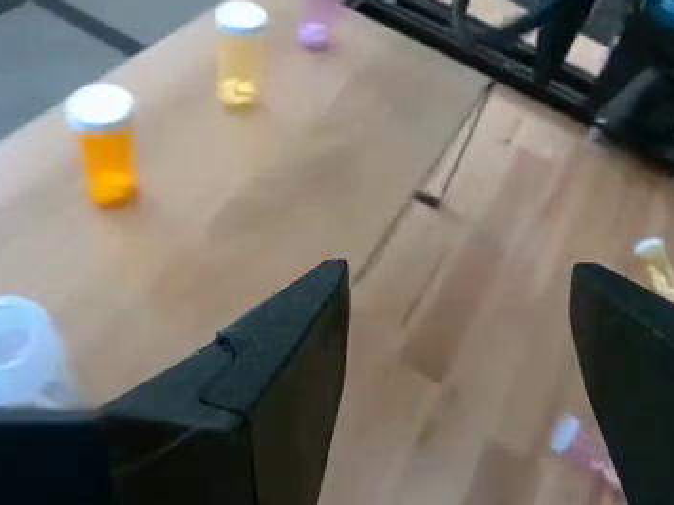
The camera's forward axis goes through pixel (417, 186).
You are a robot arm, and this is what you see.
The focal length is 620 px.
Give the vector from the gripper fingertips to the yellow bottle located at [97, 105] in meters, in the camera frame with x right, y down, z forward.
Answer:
(-0.151, -0.055, 0.161)
